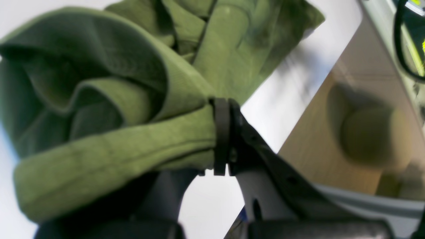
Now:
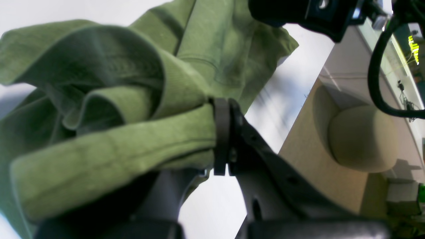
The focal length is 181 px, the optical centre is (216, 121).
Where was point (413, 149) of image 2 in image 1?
out of view
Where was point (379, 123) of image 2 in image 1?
[395, 124]
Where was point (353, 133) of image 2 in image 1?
[367, 133]
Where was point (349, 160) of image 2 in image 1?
[361, 161]
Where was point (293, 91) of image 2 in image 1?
[316, 64]
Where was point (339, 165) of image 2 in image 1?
[351, 166]
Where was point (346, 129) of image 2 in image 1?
[359, 129]
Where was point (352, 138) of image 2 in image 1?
[366, 138]
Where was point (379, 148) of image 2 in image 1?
[393, 149]
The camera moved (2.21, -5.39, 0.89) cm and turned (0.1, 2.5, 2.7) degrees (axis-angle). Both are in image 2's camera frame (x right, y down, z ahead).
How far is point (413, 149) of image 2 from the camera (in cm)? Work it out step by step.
Match in image 1: out of view, so can't triangulate
Estimated depth ~ 178.3 cm
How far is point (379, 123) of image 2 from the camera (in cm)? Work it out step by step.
Match in image 1: (395, 124)
Lens distortion: small
Corrected for the turn = (395, 124) rotated by (-0.1, -2.5, -2.7) degrees = (380, 116)
Parallax in y = 116 - 123 = -7 px, too small to triangulate
Estimated depth ~ 138.6 cm
